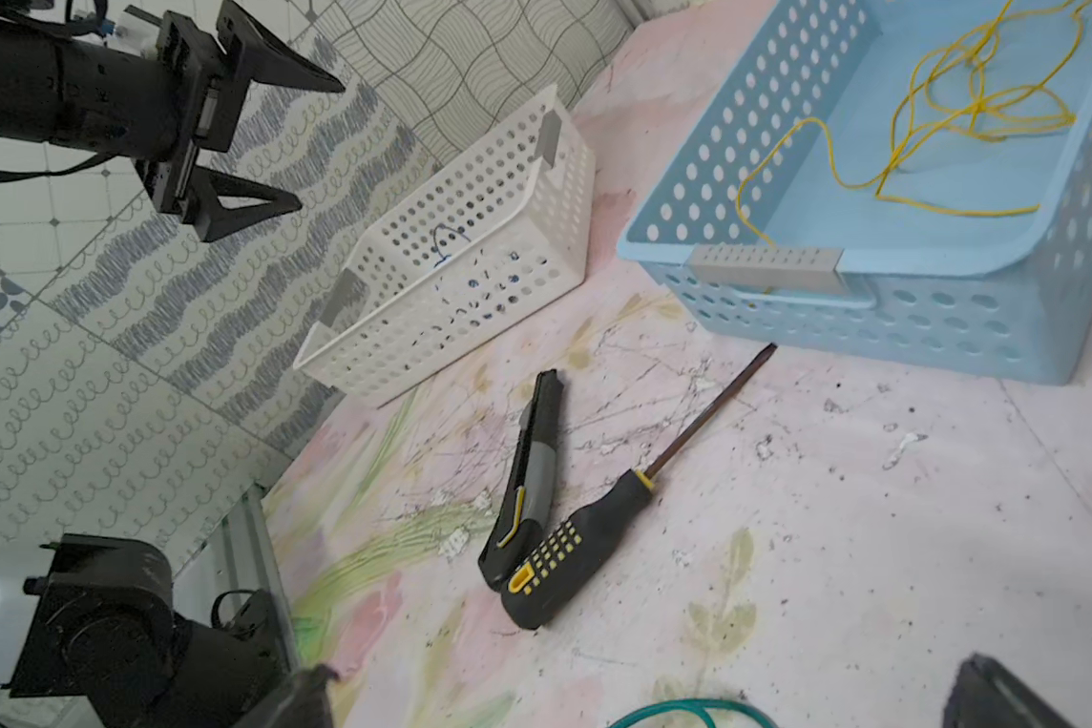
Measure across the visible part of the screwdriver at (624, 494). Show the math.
Real span: about 18.5 cm
Edge pixels: (510, 616), (764, 346)
Span in the image = sqrt((764 - 510)^2 + (616 - 346)^2) = 371 px
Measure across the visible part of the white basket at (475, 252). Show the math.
Real span: about 31.5 cm
Edge pixels: (317, 380), (592, 160)
Span in the image = sqrt((592 - 317)^2 + (380 - 160)^2) = 352 px
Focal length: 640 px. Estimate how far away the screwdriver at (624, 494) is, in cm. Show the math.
Depth = focal length * real span / span in the image = 640 * 18.5 / 371 = 31.9 cm
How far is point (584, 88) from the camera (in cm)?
87.1
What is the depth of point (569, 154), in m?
0.583
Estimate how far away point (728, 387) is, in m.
0.347
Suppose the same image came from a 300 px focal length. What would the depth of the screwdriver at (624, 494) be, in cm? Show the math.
Depth = focal length * real span / span in the image = 300 * 18.5 / 371 = 15.0 cm
